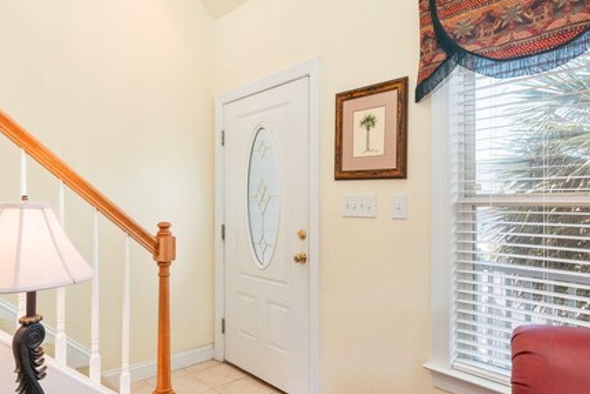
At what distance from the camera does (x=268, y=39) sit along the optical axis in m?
2.57

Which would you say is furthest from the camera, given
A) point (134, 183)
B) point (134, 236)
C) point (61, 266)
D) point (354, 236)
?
point (134, 183)

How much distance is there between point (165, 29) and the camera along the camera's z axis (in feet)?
8.95

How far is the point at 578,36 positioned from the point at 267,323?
2.17 m

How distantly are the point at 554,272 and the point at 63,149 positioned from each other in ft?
8.45

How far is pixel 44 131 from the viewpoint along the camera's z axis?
2.18m

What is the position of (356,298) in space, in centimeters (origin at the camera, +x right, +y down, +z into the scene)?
(32, 54, 208)

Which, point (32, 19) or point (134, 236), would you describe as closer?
point (134, 236)

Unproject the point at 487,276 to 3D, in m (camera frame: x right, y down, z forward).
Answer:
(0.80, 0.33, 1.70)

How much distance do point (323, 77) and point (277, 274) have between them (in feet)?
4.19

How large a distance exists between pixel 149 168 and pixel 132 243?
21.2 inches

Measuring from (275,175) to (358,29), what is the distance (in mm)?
1009

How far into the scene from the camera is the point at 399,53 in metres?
1.92

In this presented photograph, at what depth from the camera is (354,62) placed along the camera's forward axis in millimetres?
2099

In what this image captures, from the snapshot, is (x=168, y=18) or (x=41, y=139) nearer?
(x=41, y=139)

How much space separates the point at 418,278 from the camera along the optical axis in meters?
1.84

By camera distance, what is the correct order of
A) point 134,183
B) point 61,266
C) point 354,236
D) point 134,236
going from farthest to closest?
point 134,183, point 354,236, point 134,236, point 61,266

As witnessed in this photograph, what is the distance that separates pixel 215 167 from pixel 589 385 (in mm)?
2506

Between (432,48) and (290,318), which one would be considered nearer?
(432,48)

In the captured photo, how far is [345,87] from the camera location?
214 centimetres

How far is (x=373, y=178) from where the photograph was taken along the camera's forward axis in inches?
79.2

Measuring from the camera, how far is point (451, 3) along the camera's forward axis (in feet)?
5.59

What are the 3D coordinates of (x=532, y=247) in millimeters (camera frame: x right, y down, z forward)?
(903, 192, 1567)
